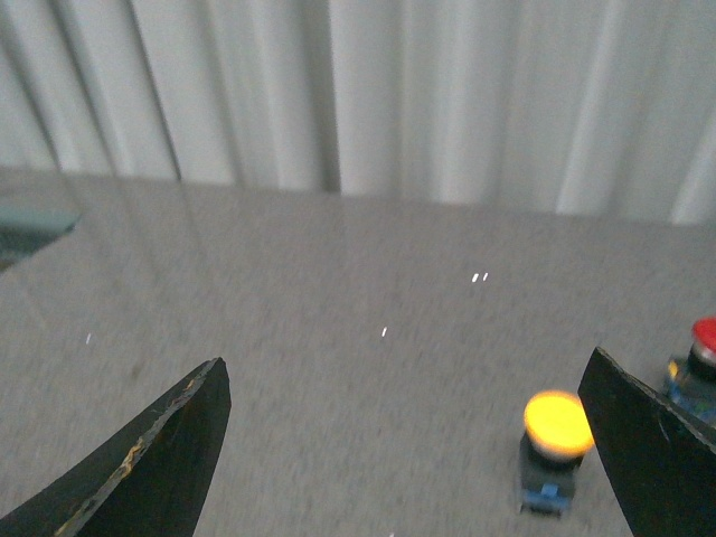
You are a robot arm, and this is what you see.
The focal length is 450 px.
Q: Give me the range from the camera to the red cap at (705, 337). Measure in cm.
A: 27.5 cm
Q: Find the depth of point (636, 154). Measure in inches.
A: 21.0 in
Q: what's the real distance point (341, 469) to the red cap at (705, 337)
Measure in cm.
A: 24.8 cm
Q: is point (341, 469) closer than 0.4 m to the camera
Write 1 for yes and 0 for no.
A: 1
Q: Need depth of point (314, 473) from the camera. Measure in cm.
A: 30.3 cm
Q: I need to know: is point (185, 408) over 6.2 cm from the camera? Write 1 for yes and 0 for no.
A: 1
